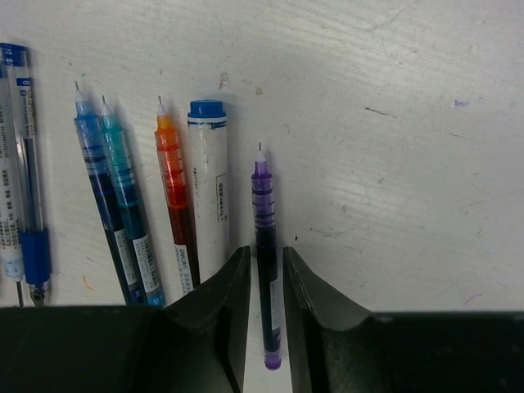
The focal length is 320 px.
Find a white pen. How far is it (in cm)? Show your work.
Location: (209, 188)
Opposite edges: (192, 191), (226, 190)
Size in the image = √((226 - 192)² + (191 - 190)²) = 34 px
True size ≈ 1.4 cm
Depth = focal length × true size / size in the image = 320 × 1.4 / 34 = 13.2 cm
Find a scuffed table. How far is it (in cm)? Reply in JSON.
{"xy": [409, 123], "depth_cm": 13.0}
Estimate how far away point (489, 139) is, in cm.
13.0
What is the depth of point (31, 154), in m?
0.141
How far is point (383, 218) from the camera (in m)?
0.146
